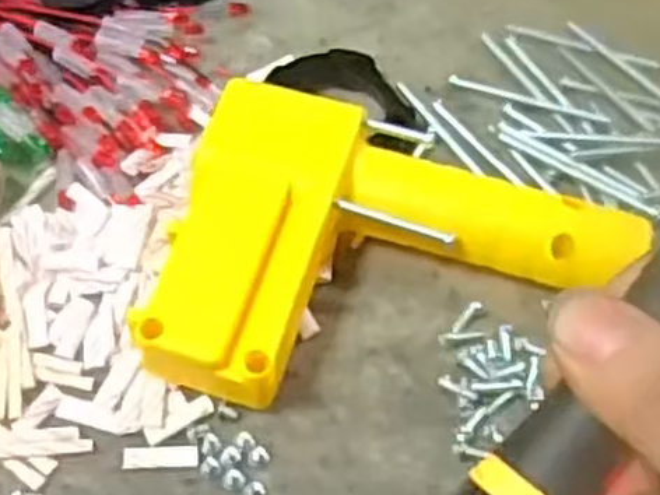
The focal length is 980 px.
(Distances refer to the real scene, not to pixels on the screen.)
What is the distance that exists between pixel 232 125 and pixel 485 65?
12.0cm

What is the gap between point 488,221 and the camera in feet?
1.089

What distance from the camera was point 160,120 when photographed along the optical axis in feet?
1.218

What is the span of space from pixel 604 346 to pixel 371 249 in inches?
6.06

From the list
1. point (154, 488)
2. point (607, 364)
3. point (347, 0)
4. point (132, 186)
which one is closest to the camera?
point (607, 364)

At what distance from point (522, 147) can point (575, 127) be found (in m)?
0.029

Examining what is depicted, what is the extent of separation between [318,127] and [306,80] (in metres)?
0.054

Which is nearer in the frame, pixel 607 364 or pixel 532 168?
pixel 607 364

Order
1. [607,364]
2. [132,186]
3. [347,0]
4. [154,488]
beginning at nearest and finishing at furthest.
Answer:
[607,364] < [154,488] < [132,186] < [347,0]

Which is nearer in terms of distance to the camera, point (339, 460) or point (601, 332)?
point (601, 332)

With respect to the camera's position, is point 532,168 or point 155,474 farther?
point 532,168

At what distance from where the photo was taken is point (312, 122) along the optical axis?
1.101 feet

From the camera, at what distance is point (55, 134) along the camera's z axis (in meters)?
0.360

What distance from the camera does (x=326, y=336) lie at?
32.9cm

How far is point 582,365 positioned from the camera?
203 millimetres

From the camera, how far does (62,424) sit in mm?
305

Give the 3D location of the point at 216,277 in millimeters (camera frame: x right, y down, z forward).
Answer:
(-36, 9, 305)

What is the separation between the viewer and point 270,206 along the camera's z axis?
31.9 centimetres

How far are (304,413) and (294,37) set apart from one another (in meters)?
0.171

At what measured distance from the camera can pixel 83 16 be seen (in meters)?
0.397

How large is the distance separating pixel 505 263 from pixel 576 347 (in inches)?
5.06

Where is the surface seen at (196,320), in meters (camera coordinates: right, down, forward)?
(-0.041, 0.022, 0.297)

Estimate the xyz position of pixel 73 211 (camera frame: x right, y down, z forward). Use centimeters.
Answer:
(-9.2, -1.3, 34.6)
